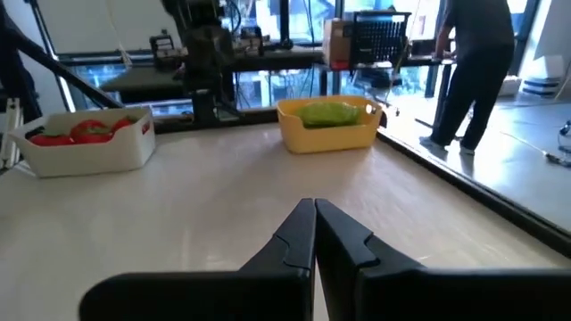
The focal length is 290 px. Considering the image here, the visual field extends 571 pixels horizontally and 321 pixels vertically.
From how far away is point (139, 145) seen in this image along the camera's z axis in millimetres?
526

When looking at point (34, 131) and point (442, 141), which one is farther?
point (442, 141)

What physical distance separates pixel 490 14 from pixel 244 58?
7.465 ft

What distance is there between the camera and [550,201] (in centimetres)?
194.7

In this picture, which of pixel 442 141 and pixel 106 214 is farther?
pixel 442 141

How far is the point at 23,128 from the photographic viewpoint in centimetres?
49.5

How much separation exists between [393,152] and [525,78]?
18.092ft

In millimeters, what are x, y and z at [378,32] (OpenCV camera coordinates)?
(728, -1058, 2365)

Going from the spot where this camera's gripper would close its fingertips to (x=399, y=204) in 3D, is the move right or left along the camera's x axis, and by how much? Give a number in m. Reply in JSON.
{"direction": "right", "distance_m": 0.142}

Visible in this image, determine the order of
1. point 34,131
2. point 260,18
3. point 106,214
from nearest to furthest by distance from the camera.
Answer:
point 106,214 < point 34,131 < point 260,18

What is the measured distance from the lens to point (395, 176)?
0.476 meters

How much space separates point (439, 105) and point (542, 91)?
2619 mm

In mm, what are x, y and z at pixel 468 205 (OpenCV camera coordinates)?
(246, 61, 396)

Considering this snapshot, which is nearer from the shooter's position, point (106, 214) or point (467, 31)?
point (106, 214)

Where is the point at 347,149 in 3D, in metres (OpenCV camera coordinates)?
(0.117, -0.025, 0.590)

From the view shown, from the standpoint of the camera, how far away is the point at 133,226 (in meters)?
0.366

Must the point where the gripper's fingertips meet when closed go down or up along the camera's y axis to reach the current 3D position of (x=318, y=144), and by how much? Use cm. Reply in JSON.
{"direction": "up", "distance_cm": 5.2}

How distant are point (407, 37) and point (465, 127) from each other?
1098 millimetres

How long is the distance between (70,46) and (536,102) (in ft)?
19.933

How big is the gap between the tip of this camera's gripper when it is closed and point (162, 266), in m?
0.258

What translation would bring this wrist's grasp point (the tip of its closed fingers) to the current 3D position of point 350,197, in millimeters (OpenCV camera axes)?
(77, 34, 314)

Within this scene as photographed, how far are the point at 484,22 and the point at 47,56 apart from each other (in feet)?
9.145

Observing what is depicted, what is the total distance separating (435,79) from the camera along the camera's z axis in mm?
4368

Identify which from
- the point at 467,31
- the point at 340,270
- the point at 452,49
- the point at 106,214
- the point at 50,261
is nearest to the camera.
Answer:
the point at 340,270

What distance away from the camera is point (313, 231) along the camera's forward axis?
0.253 ft

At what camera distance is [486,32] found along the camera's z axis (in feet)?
7.468

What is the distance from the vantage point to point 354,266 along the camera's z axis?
6.0 cm
